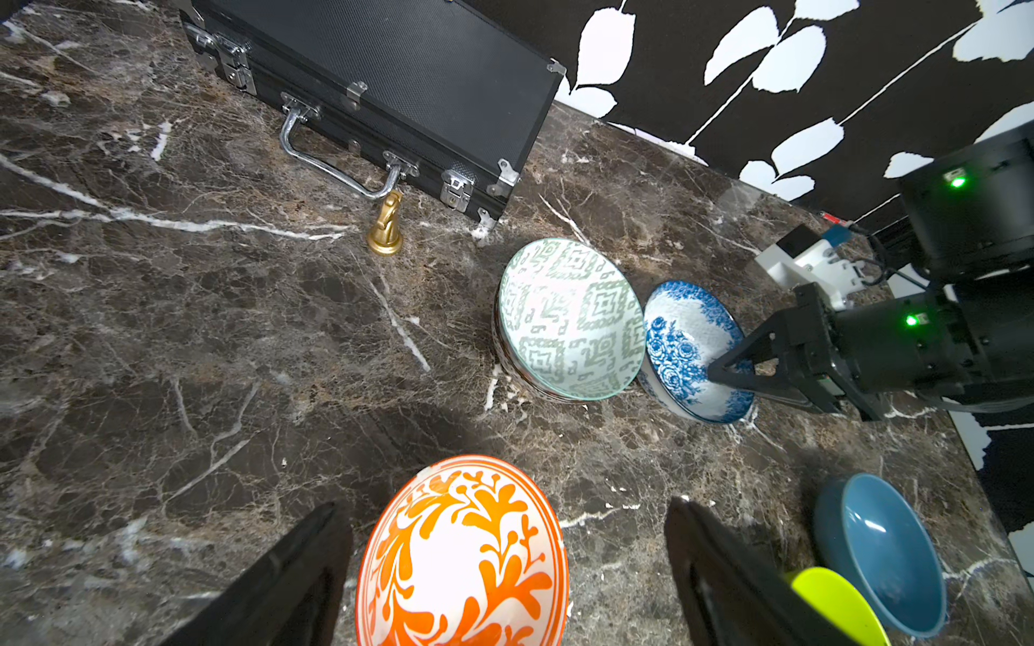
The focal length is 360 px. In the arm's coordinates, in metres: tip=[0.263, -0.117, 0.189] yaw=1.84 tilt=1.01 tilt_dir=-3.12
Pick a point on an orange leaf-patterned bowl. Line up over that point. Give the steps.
Orange leaf-patterned bowl: at (465, 561)
Spot straight below the gripper: (418, 521)
Offset right in the image ~ 0.032 m
Offset up in the image ~ -0.021 m
Image right, in the arm's axes = (cos(yaw), sin(yaw)) = (cos(1.84), sin(1.84)) = (-0.266, 0.964)
Image up, in the arm's axes = (-sin(yaw), cos(yaw)) = (-0.964, -0.266)
Move = offset right * image right + offset up * image up = 0.032 * (-0.266, 0.964) + (-0.021) * (-0.964, -0.266) = (0.012, 0.036) m
Target = tip + move = (0.263, -0.117) + (0.012, 0.036) = (0.275, -0.081) m
Distance to move = sqrt(0.012**2 + 0.036**2) = 0.038 m
Already lined up (within 0.02 m)? 0.038 >= 0.02, so no
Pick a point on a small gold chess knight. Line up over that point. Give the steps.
Small gold chess knight: at (382, 238)
Spot straight below the gripper: (418, 521)
Offset right in the image ~ -0.050 m
Offset up in the image ~ 0.189 m
Image right, in the arm's axes = (cos(yaw), sin(yaw)) = (cos(1.84), sin(1.84)) = (-0.266, 0.964)
Image up, in the arm's axes = (-sin(yaw), cos(yaw)) = (-0.964, -0.266)
Move = offset right * image right + offset up * image up = -0.050 * (-0.266, 0.964) + 0.189 * (-0.964, -0.266) = (-0.169, -0.098) m
Target = tip + move = (0.263, -0.117) + (-0.169, -0.098) = (0.094, -0.215) m
Distance to move = sqrt((-0.169)**2 + (-0.098)**2) = 0.195 m
Already lined up (within 0.02 m)? 0.195 >= 0.02, so no
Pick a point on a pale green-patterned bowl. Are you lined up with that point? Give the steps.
Pale green-patterned bowl: at (572, 339)
Spot straight below the gripper: (418, 521)
Offset right in the image ~ 0.111 m
Offset up in the image ~ 0.125 m
Image right, in the arm's axes = (cos(yaw), sin(yaw)) = (cos(1.84), sin(1.84)) = (-0.266, 0.964)
Image up, in the arm's axes = (-sin(yaw), cos(yaw)) = (-0.964, -0.266)
Move = offset right * image right + offset up * image up = 0.111 * (-0.266, 0.964) + 0.125 * (-0.964, -0.266) = (-0.150, 0.074) m
Target = tip + move = (0.263, -0.117) + (-0.150, 0.074) = (0.113, -0.043) m
Distance to move = sqrt((-0.150)**2 + 0.074**2) = 0.167 m
Lined up (within 0.02 m)? 0.167 >= 0.02, so no
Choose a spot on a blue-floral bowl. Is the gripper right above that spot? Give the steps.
Blue-floral bowl: at (694, 330)
Spot straight below the gripper: (418, 521)
Offset right in the image ~ 0.233 m
Offset up in the image ~ 0.145 m
Image right, in the arm's axes = (cos(yaw), sin(yaw)) = (cos(1.84), sin(1.84)) = (-0.266, 0.964)
Image up, in the arm's axes = (-sin(yaw), cos(yaw)) = (-0.964, -0.266)
Move = offset right * image right + offset up * image up = 0.233 * (-0.266, 0.964) + 0.145 * (-0.964, -0.266) = (-0.202, 0.186) m
Target = tip + move = (0.263, -0.117) + (-0.202, 0.186) = (0.061, 0.069) m
Distance to move = sqrt((-0.202)**2 + 0.186**2) = 0.275 m
Lined up (within 0.02 m)? 0.275 >= 0.02, so no
